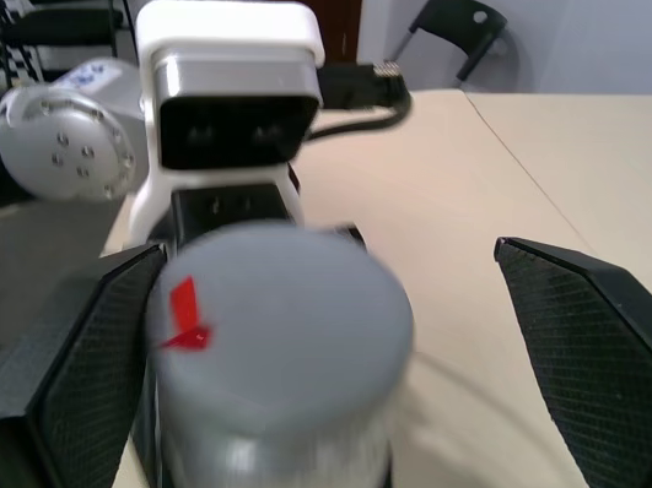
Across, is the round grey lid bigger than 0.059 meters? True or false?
False

